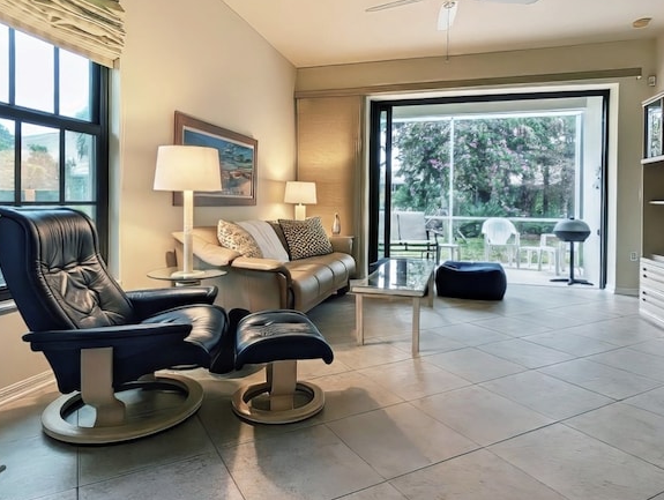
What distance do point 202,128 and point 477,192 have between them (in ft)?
16.3

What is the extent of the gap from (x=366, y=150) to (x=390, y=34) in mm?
1538

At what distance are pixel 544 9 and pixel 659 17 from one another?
4.09ft

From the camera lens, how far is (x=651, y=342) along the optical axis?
3582 mm

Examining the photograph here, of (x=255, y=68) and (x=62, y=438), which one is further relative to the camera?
(x=255, y=68)

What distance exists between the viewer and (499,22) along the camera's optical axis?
15.7 feet

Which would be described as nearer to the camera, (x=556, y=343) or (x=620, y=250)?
(x=556, y=343)

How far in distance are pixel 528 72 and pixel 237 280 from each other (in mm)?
4363

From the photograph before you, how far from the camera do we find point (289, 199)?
5695 millimetres

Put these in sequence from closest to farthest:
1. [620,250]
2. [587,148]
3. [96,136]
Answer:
[96,136], [620,250], [587,148]

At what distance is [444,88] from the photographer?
5.84 meters

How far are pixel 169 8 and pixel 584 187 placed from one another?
614 centimetres

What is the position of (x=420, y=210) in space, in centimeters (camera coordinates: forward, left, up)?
(737, -137, 61)

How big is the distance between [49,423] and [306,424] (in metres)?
1.13

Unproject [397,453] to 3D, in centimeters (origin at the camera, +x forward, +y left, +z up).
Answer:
(193, -27, -82)

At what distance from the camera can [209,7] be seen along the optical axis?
13.5 feet

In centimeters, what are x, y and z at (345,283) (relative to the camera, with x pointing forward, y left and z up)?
(501, -14, -35)

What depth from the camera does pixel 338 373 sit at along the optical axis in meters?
2.85

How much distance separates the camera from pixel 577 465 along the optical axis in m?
1.86

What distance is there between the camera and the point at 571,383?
2.73 meters

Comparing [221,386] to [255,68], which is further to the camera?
[255,68]

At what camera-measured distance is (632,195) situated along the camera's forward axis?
18.0ft

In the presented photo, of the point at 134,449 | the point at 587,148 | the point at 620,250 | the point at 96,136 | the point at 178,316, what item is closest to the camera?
the point at 134,449
